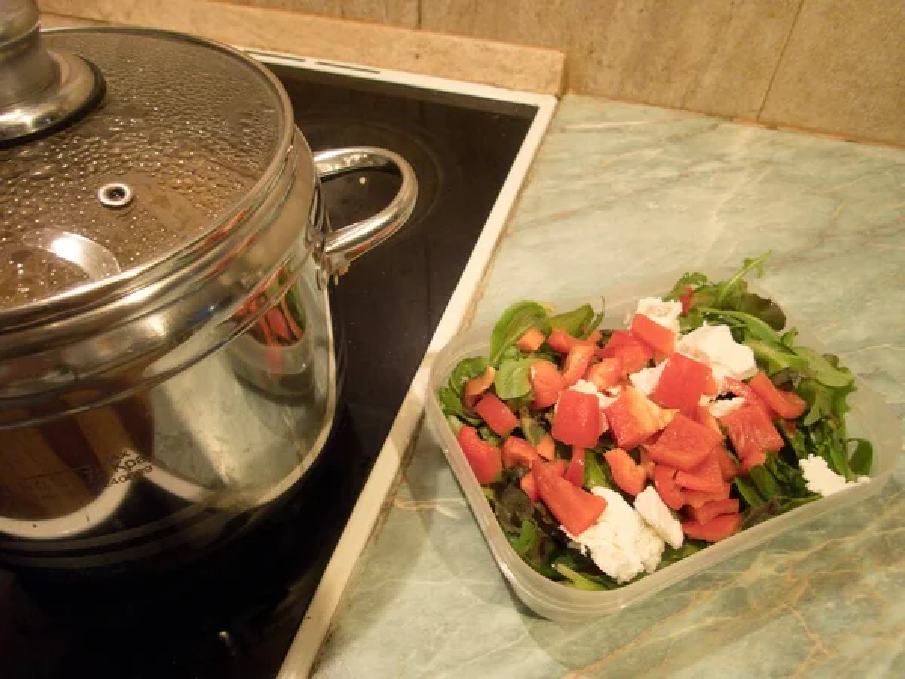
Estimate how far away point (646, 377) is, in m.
0.586
